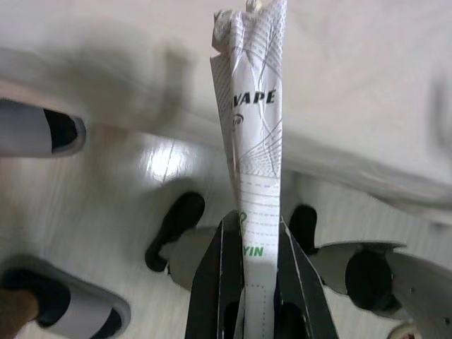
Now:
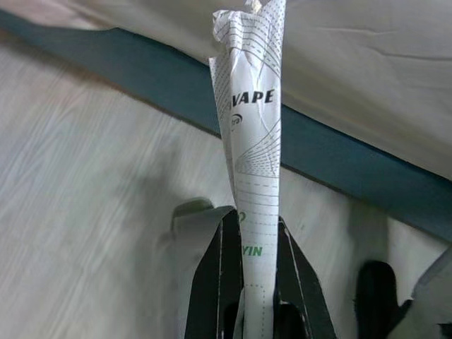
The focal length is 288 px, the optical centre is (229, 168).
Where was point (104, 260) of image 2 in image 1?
[59, 228]
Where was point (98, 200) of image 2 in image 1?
[42, 184]
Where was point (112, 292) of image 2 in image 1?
[70, 249]
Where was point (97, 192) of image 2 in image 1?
[40, 178]
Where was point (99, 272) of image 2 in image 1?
[56, 237]
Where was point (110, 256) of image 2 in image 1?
[62, 224]
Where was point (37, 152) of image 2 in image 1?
out of view
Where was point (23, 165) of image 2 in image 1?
out of view
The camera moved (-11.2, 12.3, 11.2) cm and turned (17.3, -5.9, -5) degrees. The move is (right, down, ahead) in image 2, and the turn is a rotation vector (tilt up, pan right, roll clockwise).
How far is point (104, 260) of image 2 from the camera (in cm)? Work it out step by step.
Match in image 1: (59, 228)
Lens distortion: small
Corrected for the turn = (59, 228) rotated by (-17.3, 5.9, 5) degrees = (73, 306)
Disparity in y = 306 - 260 = 46 px
Pixels from centre = 306 - 168 = 138 px
Depth = (focal length * move down - pixels from centre * move ahead) / disparity = (288 * 12.3 - 138 * 11.2) / 46 = (3542.4 - 1545.6) / 46 = 1996.8 / 46 = 43.4 cm
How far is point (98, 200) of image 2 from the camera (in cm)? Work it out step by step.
Match in image 1: (42, 184)
Lens distortion: small
Corrected for the turn = (42, 184) rotated by (-17.3, 5.9, 5) degrees = (69, 256)
Disparity in y = 256 - 200 = 56 px
Pixels from centre = 256 - 168 = 88 px
Depth = (focal length * move down - pixels from centre * move ahead) / disparity = (288 * 12.3 - 88 * 11.2) / 56 = (3542.4 - 985.6) / 56 = 2556.8 / 56 = 45.7 cm
